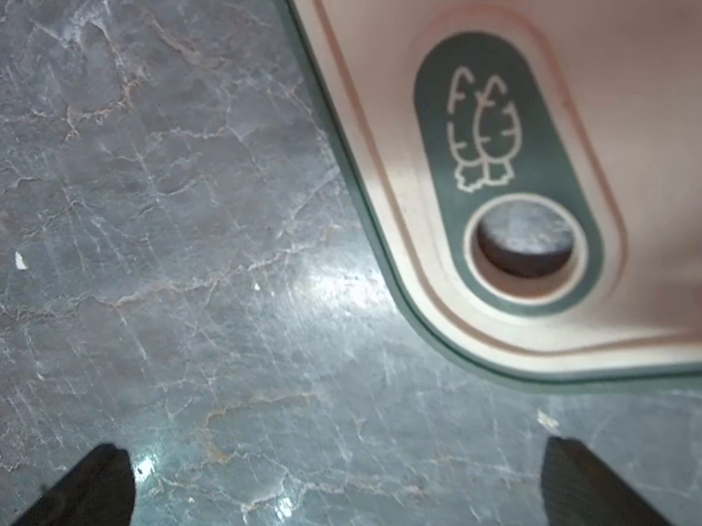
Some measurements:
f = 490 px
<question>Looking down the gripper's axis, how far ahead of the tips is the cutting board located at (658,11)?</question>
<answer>About 3.4 cm</answer>
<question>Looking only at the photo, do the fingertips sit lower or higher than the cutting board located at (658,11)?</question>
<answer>Lower</answer>
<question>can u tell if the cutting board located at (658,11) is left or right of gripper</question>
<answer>Right</answer>
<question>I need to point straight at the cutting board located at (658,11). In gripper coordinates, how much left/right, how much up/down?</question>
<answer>6.0 cm to the right and 7.7 cm up</answer>
